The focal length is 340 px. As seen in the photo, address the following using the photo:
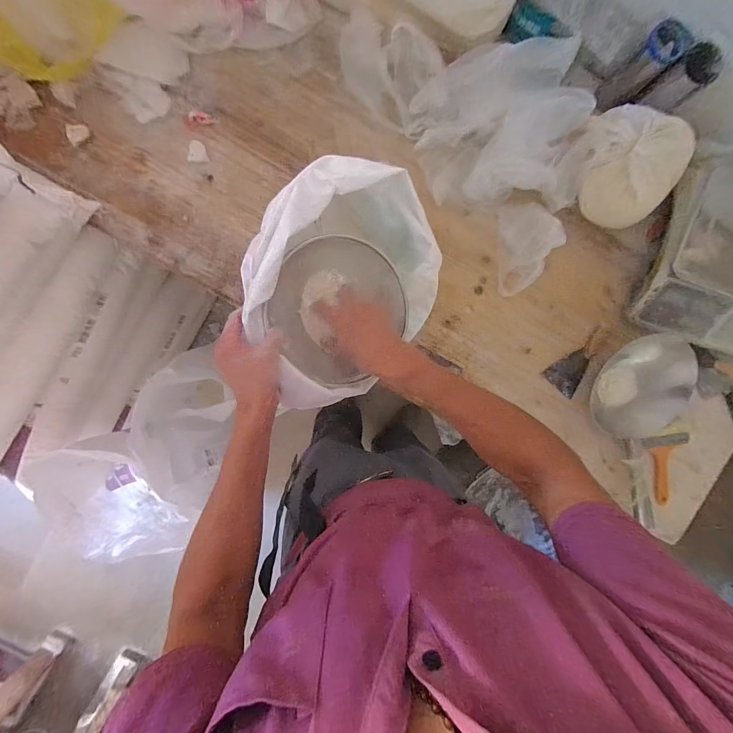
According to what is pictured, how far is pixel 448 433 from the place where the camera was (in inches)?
19.54

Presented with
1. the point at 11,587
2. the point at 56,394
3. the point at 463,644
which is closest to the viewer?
the point at 463,644

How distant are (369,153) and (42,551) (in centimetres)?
191.6

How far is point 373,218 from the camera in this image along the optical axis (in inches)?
22.37

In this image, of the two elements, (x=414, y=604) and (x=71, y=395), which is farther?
(x=71, y=395)

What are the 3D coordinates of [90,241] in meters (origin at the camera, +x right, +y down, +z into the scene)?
(-0.593, -0.269, 0.735)

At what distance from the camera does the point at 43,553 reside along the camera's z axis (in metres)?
1.392

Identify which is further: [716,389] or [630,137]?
[716,389]

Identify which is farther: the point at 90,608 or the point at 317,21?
the point at 90,608

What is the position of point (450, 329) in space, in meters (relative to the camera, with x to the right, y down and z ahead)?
(0.188, -0.082, 0.761)

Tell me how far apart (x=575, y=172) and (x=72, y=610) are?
2.251 m

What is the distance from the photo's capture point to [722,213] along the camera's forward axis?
79.7 centimetres

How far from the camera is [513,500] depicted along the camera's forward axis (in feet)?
1.414

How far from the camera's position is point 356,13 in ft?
2.110

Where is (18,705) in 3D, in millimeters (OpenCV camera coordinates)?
(-1254, 1221, 1231)

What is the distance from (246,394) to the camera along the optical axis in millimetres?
417

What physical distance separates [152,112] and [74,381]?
63.9 centimetres

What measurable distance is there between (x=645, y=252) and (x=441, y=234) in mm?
426

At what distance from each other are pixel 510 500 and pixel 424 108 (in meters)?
0.728

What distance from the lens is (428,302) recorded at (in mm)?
576

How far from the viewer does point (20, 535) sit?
1.391m

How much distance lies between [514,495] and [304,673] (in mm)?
311

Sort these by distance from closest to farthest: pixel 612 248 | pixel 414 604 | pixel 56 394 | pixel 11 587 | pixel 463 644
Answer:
pixel 463 644, pixel 414 604, pixel 612 248, pixel 56 394, pixel 11 587
